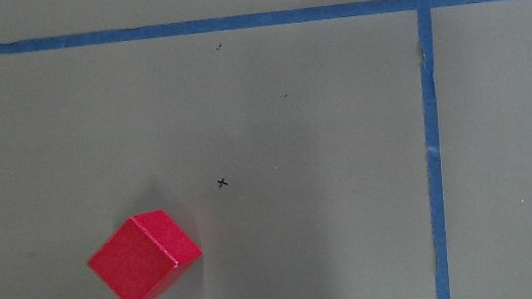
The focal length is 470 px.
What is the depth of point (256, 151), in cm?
37.2
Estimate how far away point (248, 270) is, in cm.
37.7
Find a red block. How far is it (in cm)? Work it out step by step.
Position in the image: (147, 255)
Edges: (112, 289), (176, 224)
Size in pixels = sqrt((176 - 112)^2 + (289 - 224)^2) = 91 px
Physical size: about 6.5 cm
Distance = focal length * physical size / size in pixels = 470 * 6.5 / 91 = 33.6 cm
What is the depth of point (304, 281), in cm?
37.3
